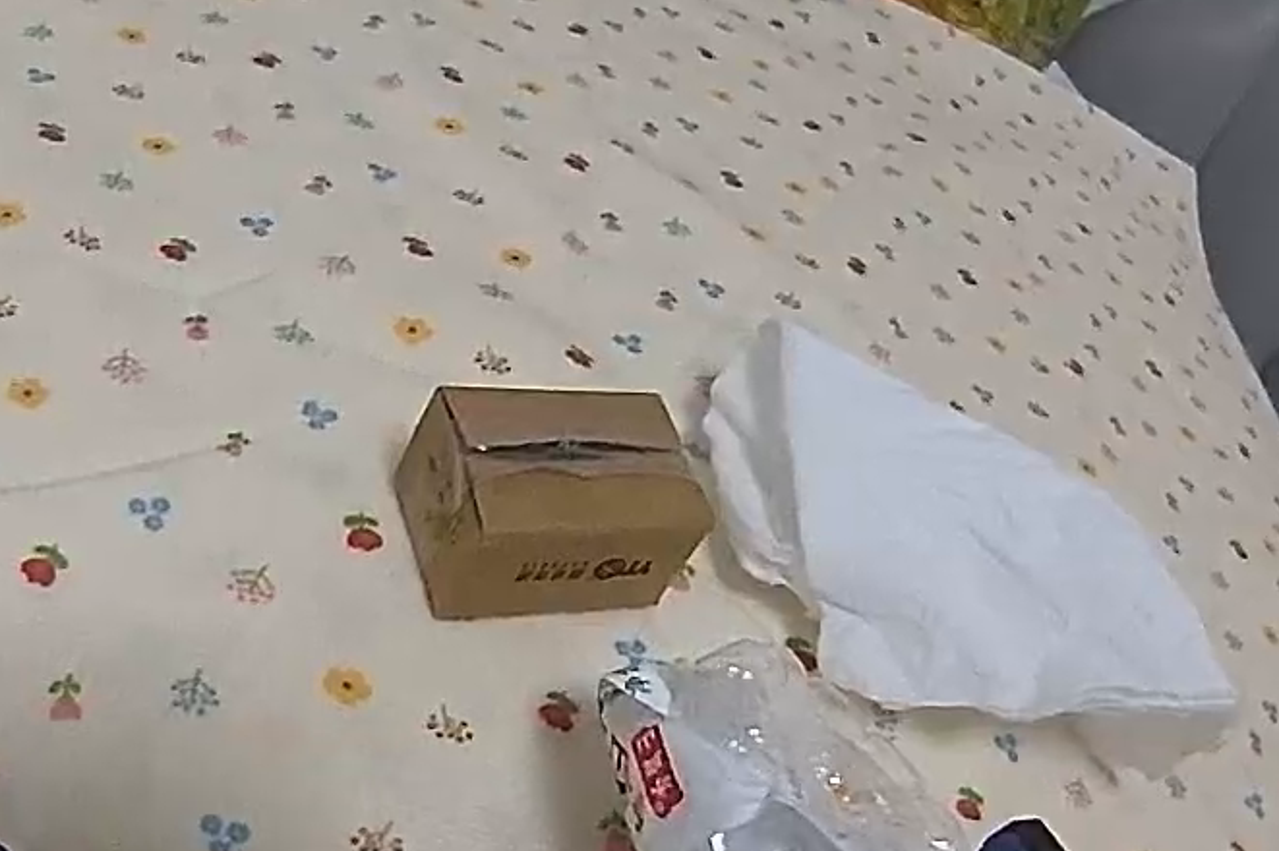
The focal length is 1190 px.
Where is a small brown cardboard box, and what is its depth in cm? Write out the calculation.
Position in the image: (540, 501)
Edges: (402, 506), (703, 490)
Apparent size = √((703 - 402)² + (506 - 490)²) = 301 px
True size ≈ 5.3 cm
Distance = focal length × true size / apparent size = 1190 × 5.3 / 301 = 21.0 cm
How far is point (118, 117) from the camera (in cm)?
26.5
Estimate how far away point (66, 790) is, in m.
0.161
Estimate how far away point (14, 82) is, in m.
0.260
